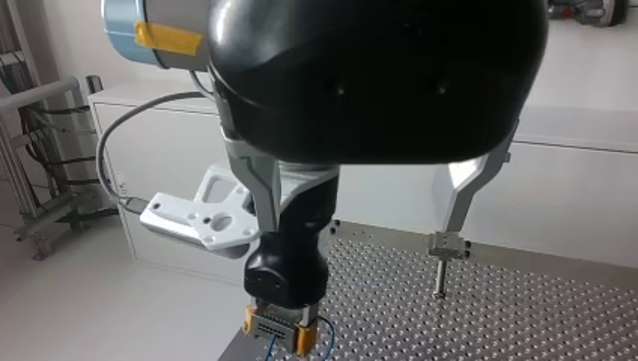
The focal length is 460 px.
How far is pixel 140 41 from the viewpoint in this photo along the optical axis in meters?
0.323

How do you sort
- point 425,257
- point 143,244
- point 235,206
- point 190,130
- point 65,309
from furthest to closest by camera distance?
1. point 143,244
2. point 65,309
3. point 190,130
4. point 425,257
5. point 235,206

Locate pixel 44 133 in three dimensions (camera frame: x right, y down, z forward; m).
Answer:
(-1.171, -0.242, 1.932)

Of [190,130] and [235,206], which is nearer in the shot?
[235,206]

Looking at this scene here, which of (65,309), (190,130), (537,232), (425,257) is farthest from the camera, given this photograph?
(65,309)

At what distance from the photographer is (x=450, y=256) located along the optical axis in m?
0.616

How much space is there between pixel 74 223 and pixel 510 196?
1.879m

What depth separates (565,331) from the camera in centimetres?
62.3

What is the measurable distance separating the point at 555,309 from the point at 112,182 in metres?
1.584

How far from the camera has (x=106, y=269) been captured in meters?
1.890

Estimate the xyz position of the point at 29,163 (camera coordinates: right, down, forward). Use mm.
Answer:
(-1276, -119, 1997)

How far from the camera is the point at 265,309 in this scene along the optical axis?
1.353 ft

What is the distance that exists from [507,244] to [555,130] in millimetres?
343

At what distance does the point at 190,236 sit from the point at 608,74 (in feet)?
4.347

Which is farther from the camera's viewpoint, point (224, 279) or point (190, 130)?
point (224, 279)

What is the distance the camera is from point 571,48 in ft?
4.092

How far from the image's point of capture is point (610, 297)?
26.82 inches

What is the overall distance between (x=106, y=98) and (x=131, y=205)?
144.6 centimetres

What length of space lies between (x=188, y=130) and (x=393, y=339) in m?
1.113

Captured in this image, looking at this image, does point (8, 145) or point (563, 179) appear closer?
point (563, 179)

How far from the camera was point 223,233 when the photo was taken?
0.942 ft

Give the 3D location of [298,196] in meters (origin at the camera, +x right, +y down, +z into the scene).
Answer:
(-0.017, 0.004, 0.325)

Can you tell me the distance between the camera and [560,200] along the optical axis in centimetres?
119.5
